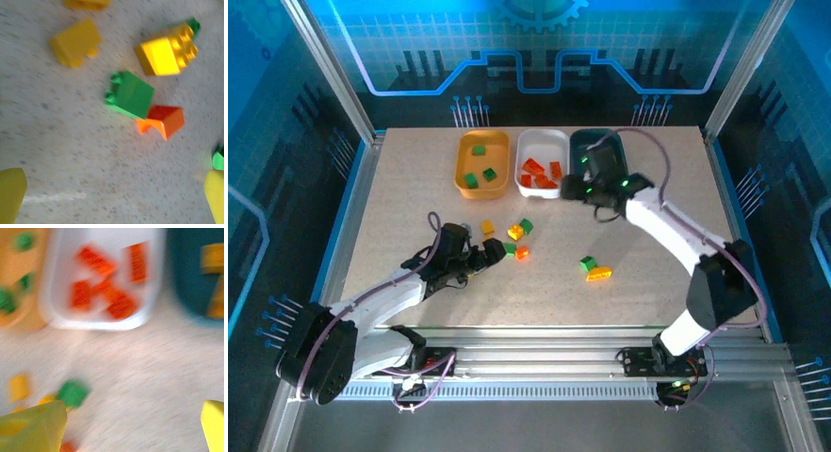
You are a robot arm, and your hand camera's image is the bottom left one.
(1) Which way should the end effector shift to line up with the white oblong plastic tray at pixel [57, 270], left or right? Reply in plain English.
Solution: Relative to the end effector, the white oblong plastic tray at pixel [57, 270] falls on the left.
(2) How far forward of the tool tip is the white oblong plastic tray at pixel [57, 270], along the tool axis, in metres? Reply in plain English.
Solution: The white oblong plastic tray at pixel [57, 270] lies ahead of the gripper tips, along the gripper axis, by 0.234 metres.
